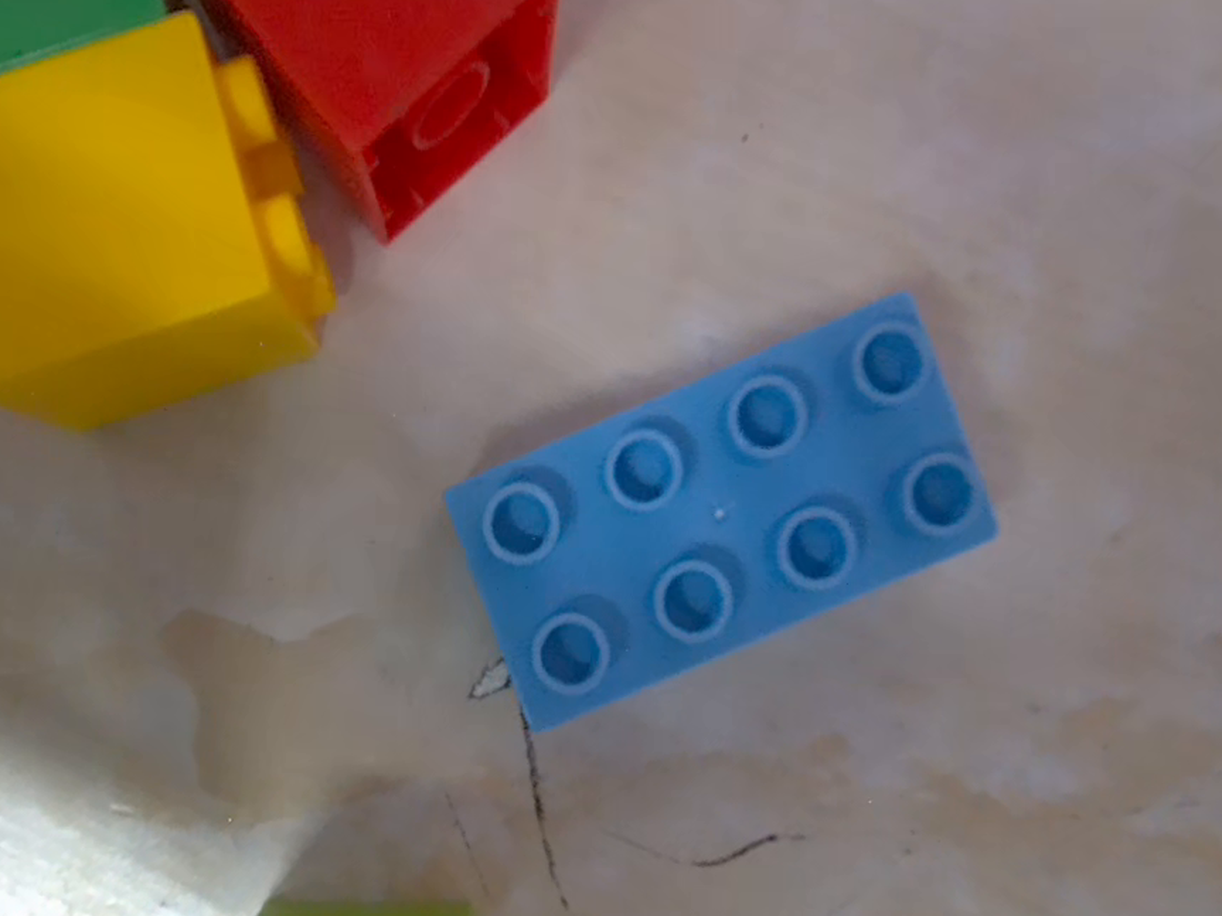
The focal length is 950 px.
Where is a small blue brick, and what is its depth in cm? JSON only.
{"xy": [780, 489], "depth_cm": 12.1}
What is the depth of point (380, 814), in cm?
14.2
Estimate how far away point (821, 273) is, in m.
0.139
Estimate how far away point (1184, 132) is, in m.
0.137
